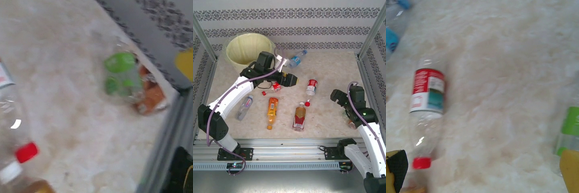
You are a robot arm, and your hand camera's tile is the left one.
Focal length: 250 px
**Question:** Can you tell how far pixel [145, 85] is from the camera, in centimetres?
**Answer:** Roughly 52.0 cm from the viewpoint.

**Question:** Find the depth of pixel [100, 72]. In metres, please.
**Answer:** About 0.531 m from the camera.

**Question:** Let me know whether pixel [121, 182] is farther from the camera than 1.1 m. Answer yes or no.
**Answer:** no

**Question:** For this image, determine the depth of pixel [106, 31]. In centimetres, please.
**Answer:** Depth: 59.6 cm.

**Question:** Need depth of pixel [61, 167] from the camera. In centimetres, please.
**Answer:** Approximately 39.6 cm.

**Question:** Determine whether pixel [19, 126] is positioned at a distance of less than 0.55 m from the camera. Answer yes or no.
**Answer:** yes

